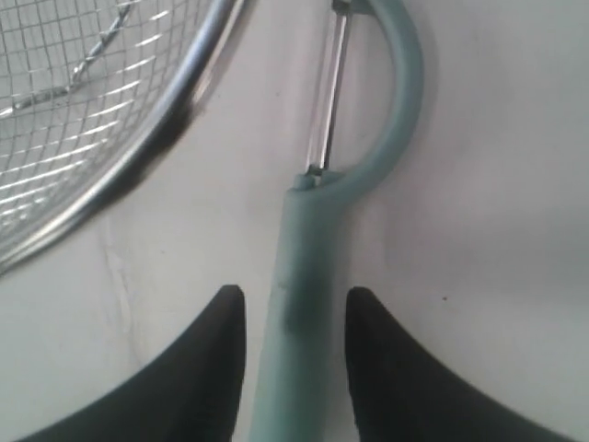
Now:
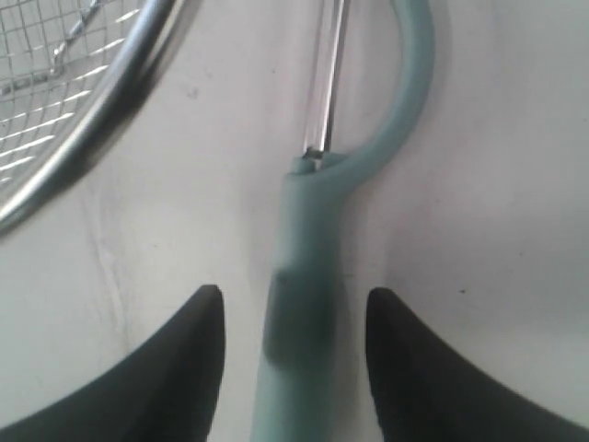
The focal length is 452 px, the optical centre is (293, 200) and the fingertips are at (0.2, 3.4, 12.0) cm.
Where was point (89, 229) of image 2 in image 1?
[100, 236]
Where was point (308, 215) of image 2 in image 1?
[309, 228]
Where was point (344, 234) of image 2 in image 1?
[341, 245]
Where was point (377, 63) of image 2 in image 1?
[372, 91]
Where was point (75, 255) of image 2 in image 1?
[85, 260]
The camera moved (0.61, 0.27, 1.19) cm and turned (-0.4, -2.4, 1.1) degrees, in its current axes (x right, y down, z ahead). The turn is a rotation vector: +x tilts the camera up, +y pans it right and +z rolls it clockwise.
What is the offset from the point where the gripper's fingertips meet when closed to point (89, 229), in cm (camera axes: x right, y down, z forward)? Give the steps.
In image 1: (100, 236)
Lens distortion: small
Corrected for the turn = (100, 236) rotated by (0.4, 2.4, -1.1) degrees = (123, 236)
Shift in x = 123 - 89 = 34 px
Pixels from centre = 123 - 293 = -170 px
Depth = (focal length × move right - pixels from centre × move ahead) / shift = (452 × 0.61 - (-170) × 1.19) / 34 = (275.72 - (-202.3)) / 34 = 478.02 / 34 = 14.1 cm
Right of the camera = (x - centre x) × depth / focal length = (89 - 293) × 14.1 / 452 = -6.4 cm
Down from the camera = (y - centre y) × depth / focal length = (229 - 200) × 14.1 / 452 = 0.9 cm
From the fingertips = (right, down, depth) - fingertips = (-6.4, 0.9, 14.1) - (0.2, 3.4, 12.0) = (-6.6, -2.5, 2.1) cm
Between the fingers? no
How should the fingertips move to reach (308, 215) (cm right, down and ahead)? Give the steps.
In image 1: (309, 228)
Lens distortion: small
Corrected for the turn = (309, 228) rotated by (0.4, 2.4, -1.1) degrees = (328, 224)
Shift in x = 328 - 308 = 20 px
Pixels from centre = 328 - 293 = 35 px
Depth = (focal length × move right - pixels from centre × move ahead) / shift = (452 × 0.61 - 35 × 1.19) / 20 = (275.72 - 41.65) / 20 = 234.07 / 20 = 11.7 cm
Right of the camera = (x - centre x) × depth / focal length = (308 - 293) × 11.7 / 452 = 0.4 cm
Down from the camera = (y - centre y) × depth / focal length = (215 - 200) × 11.7 / 452 = 0.4 cm
From the fingertips = (right, down, depth) - fingertips = (0.4, 0.4, 11.7) - (0.2, 3.4, 12.0) = (0.2, -3.0, -0.3) cm
Between the fingers? no
